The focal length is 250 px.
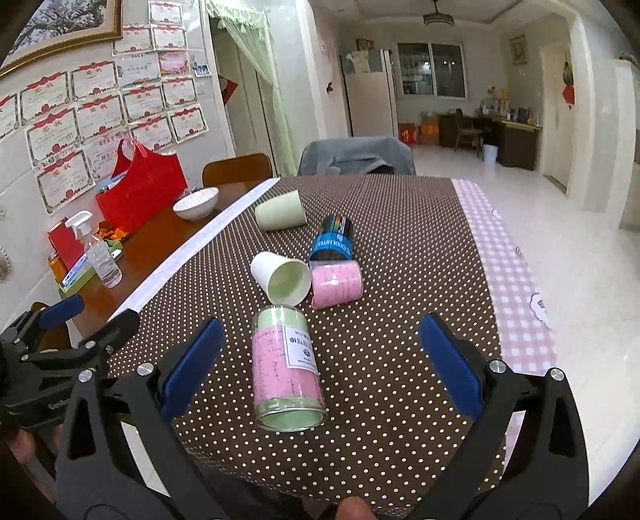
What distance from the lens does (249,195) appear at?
79.9 centimetres

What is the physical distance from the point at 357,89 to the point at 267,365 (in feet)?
12.890

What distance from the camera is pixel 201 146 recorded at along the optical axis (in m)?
1.322

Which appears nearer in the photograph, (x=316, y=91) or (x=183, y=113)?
(x=183, y=113)

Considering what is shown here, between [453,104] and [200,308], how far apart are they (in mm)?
5194

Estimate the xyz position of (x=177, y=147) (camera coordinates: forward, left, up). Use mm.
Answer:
(1147, 814, 562)

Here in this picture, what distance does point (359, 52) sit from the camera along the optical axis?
9.194ft

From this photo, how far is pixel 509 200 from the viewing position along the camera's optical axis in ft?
6.344

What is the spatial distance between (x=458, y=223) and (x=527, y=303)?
243 millimetres

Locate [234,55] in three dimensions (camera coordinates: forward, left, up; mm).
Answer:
(1787, 859, 1888)

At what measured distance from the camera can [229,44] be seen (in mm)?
1694

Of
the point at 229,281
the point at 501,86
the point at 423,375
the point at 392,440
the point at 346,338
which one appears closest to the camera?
the point at 392,440

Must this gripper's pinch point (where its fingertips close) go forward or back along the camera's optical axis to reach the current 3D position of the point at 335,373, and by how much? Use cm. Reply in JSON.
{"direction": "forward", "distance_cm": 12.9}

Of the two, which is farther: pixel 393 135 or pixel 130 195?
pixel 393 135

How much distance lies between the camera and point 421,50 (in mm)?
3280

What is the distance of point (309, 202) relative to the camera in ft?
2.185

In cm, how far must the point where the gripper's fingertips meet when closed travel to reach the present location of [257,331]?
15.5

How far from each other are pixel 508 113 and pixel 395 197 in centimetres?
415.8

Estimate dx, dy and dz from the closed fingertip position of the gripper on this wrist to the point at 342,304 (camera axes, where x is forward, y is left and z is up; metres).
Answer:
(0.218, -0.029, -0.046)

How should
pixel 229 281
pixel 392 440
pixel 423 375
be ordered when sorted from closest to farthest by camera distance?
pixel 392 440 → pixel 423 375 → pixel 229 281

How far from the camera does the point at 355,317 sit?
1.064ft

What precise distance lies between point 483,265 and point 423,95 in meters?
4.866

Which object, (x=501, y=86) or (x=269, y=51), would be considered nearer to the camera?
(x=269, y=51)

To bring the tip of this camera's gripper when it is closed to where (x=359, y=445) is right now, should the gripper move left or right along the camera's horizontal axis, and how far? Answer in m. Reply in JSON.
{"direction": "right", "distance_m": 0.035}

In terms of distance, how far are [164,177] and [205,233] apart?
1.763 ft

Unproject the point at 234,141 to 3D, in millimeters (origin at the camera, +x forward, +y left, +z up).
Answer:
(2300, 905, 1097)

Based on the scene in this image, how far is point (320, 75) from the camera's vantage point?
2.086 metres
